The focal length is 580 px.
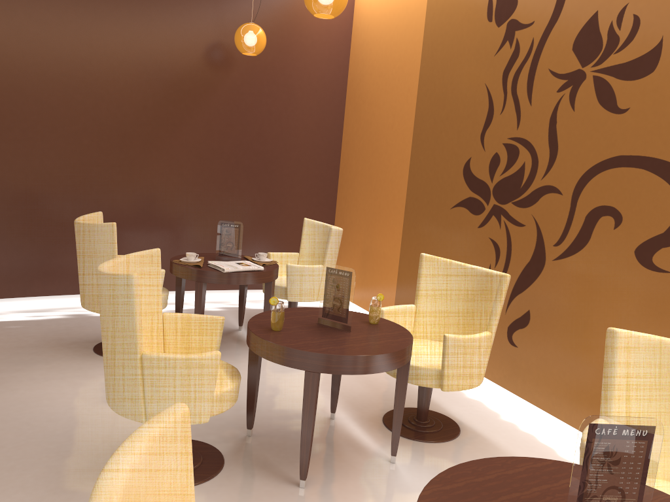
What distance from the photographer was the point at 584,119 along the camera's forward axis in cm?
348

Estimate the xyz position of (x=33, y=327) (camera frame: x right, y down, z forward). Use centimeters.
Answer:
(-248, 63, 476)

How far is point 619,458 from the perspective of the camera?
4.40ft

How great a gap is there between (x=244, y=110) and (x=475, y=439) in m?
4.10

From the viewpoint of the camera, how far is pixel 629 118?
126 inches

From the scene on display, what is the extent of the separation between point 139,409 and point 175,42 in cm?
421

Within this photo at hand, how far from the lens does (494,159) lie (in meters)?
4.22

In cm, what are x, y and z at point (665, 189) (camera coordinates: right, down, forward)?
(171, -32, 300)

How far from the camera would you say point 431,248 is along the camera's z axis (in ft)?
16.2

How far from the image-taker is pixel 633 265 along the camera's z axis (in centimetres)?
316

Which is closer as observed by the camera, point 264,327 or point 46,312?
point 264,327

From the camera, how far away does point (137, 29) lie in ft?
17.9

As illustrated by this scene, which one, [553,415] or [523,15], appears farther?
[523,15]

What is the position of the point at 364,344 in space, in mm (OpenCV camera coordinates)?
(142, 458, 2829)

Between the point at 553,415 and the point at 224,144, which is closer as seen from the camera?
the point at 553,415

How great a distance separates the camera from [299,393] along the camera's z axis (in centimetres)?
390

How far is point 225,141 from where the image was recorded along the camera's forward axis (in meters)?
6.04

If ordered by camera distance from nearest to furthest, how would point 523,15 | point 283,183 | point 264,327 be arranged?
point 264,327, point 523,15, point 283,183

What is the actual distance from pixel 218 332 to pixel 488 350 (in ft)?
4.98

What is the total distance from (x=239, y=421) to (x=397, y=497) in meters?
1.08

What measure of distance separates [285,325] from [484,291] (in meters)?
1.30

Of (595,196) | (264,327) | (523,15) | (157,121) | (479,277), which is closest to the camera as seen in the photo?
(264,327)

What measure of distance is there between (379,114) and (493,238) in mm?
2181
